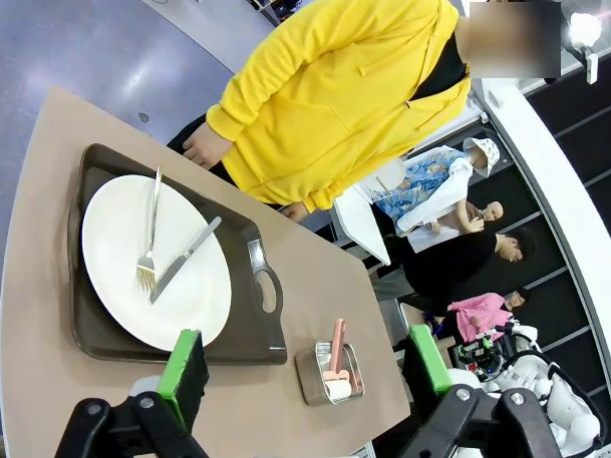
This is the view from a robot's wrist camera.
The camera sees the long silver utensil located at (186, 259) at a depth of 50.2 cm.
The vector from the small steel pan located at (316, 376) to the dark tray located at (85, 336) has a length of 41.5 cm.
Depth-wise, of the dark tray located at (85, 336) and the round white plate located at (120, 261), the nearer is the dark tray.
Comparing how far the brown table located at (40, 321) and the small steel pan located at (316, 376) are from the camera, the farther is the small steel pan.
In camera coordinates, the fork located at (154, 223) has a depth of 46.9 cm.
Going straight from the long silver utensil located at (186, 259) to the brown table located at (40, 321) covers 23.6 cm.
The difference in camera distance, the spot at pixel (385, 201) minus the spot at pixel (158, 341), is 189.3 cm.
